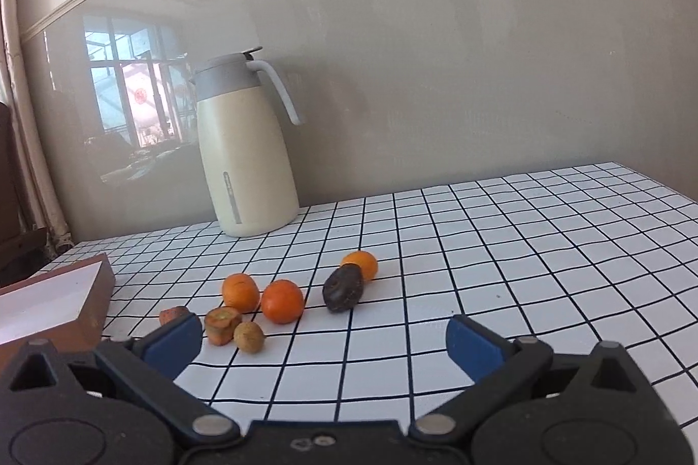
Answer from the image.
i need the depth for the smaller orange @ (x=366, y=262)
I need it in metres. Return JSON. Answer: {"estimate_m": 0.354}
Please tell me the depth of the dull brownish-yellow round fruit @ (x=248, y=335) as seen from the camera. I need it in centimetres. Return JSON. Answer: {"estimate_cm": 28.3}
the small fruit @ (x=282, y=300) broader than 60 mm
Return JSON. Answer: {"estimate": false}
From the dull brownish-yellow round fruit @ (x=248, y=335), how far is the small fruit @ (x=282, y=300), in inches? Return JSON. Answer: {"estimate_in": 1.9}
